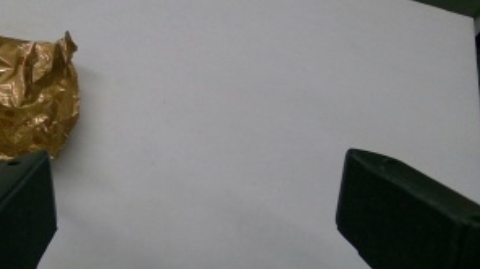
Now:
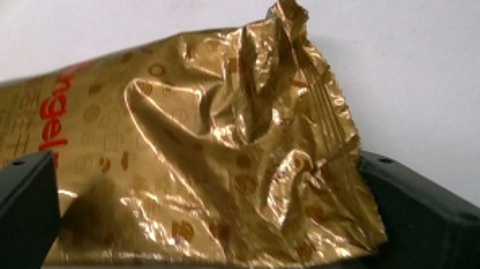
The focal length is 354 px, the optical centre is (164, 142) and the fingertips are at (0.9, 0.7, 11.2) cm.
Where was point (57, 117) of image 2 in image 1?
out of view
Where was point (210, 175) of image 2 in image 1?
out of view
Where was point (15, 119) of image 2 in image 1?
out of view
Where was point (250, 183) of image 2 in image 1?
[9, 124]
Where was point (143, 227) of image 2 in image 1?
out of view
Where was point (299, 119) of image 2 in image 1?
[53, 101]
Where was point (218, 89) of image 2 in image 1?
[6, 71]
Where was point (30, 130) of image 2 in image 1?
out of view
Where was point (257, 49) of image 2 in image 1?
[39, 57]
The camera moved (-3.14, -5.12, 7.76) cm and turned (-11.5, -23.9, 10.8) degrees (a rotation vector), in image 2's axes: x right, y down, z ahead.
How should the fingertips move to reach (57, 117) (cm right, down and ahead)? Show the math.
Match in image 1: out of view, so can't triangulate
Depth by eye ≈ 12.6 cm
Right of the camera = (x - centre x) × depth / focal length = (57 - 164) × 12.6 / 354 = -3.8 cm
Down from the camera = (y - centre y) × depth / focal length = (117 - 142) × 12.6 / 354 = -0.9 cm
From the fingertips = (right, down, depth) - fingertips = (-3.8, -0.9, 12.6) - (0.9, 0.7, 11.2) = (-4.7, -1.6, 1.4) cm
If I closed now, would that point be between the fingertips? no
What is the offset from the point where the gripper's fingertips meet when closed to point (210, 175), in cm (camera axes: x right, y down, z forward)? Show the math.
Match in image 1: out of view, so can't triangulate
Depth by eye ≈ 10.4 cm
Right of the camera = (x - centre x) × depth / focal length = (210 - 164) × 10.4 / 354 = 1.4 cm
Down from the camera = (y - centre y) × depth / focal length = (175 - 142) × 10.4 / 354 = 1.0 cm
From the fingertips = (right, down, depth) - fingertips = (1.4, 1.0, 10.4) - (0.9, 0.7, 11.2) = (0.5, 0.3, -0.8) cm
If I closed now, would that point be between the fingertips? yes
